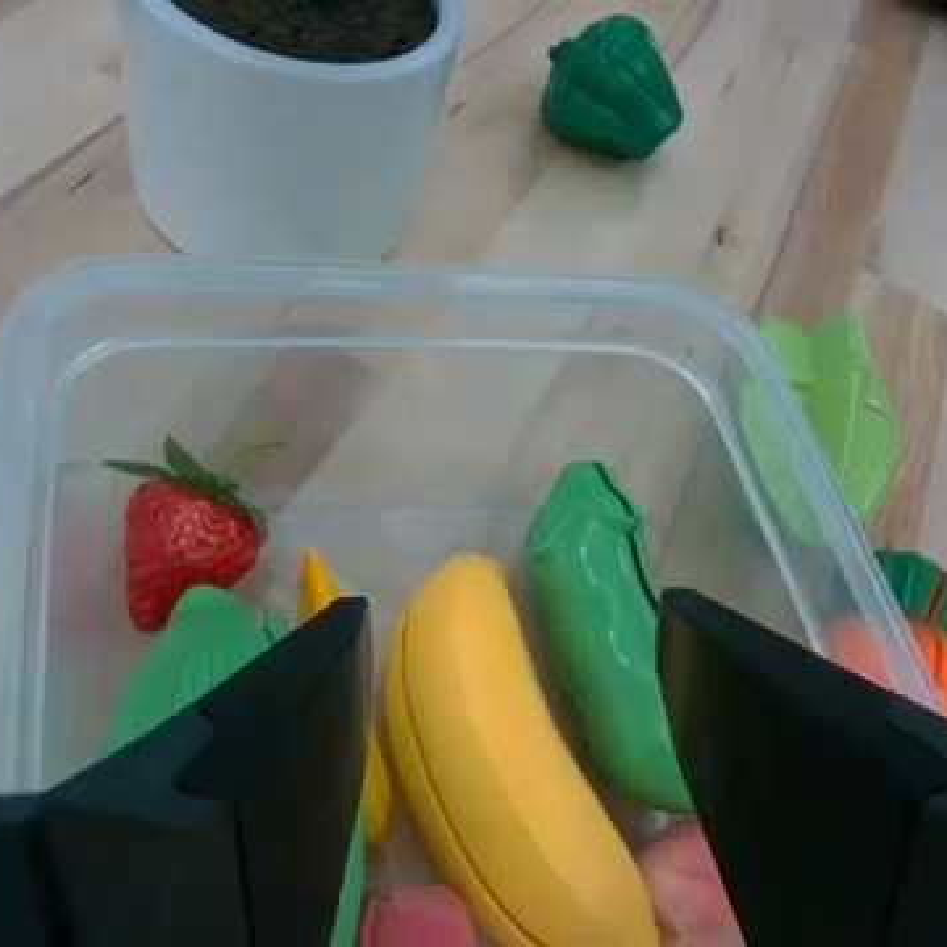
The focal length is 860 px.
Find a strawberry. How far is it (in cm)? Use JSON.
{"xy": [193, 522], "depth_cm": 18.3}
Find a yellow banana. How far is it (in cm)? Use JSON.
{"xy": [514, 824], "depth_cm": 16.2}
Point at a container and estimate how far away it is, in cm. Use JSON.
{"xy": [280, 143], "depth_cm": 22.5}
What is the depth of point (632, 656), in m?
0.194
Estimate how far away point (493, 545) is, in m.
0.235
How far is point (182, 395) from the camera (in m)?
0.185
